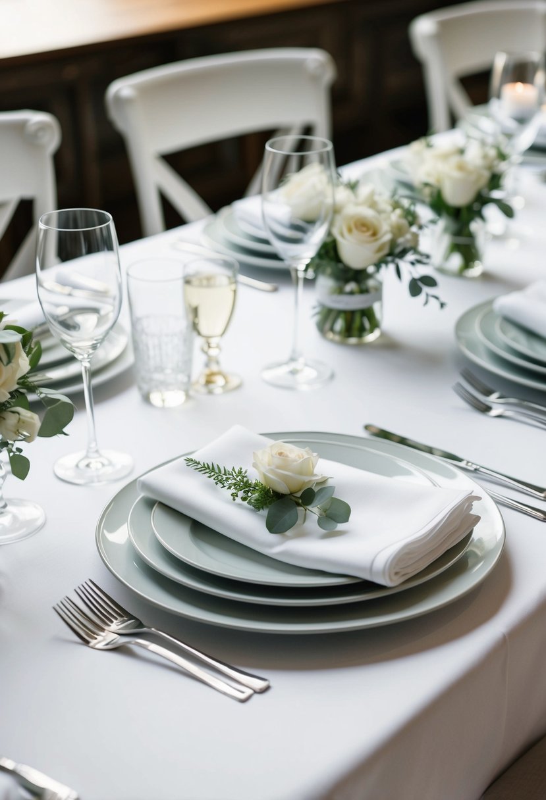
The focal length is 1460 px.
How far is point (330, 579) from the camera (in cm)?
103.3
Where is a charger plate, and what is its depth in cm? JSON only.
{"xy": [320, 614], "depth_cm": 102.9}
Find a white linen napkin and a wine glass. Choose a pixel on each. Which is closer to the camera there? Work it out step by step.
White linen napkin: at (354, 545), depth ≈ 104.8 cm
Wine glass: at (81, 314), depth ≈ 119.5 cm
Depths: 104.8 < 119.5
Closer to the camera: white linen napkin
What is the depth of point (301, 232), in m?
1.38
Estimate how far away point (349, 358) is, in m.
1.48
